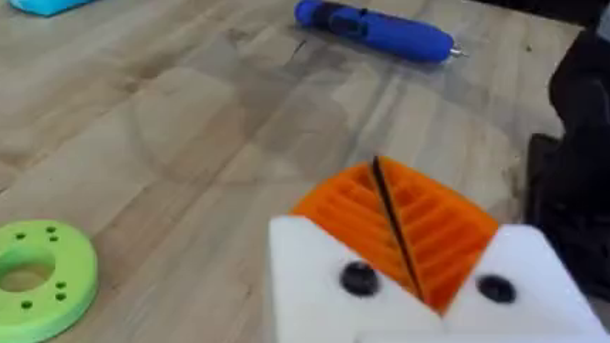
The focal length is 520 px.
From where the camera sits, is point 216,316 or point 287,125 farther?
point 287,125

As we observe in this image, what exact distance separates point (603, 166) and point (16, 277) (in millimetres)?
421

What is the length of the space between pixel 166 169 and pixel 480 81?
1.345 ft

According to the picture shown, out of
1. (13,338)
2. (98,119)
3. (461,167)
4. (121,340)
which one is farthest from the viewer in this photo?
(461,167)

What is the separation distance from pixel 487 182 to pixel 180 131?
0.284 meters

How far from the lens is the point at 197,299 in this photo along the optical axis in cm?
33.6

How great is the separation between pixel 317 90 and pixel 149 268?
30.2 centimetres

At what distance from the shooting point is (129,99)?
503mm

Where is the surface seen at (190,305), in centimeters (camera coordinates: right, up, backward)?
(-7.5, -8.7, -33.2)

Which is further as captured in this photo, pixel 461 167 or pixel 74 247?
pixel 461 167

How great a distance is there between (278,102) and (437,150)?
0.165m

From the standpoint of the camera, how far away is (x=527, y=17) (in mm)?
857

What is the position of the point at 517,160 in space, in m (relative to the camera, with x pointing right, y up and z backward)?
(0.202, 0.011, -0.526)

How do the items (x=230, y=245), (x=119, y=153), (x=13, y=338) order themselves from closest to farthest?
(x=13, y=338)
(x=230, y=245)
(x=119, y=153)

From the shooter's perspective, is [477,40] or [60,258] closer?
[60,258]

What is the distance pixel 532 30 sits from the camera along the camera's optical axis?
2.662ft

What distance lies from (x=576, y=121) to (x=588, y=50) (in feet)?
0.168

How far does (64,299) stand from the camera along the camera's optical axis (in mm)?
296

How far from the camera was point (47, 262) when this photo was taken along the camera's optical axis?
1.071 ft

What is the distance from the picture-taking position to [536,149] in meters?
0.524

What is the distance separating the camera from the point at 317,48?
0.658m

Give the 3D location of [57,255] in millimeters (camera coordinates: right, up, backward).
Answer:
(-159, -55, -318)

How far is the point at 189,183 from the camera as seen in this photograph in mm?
421
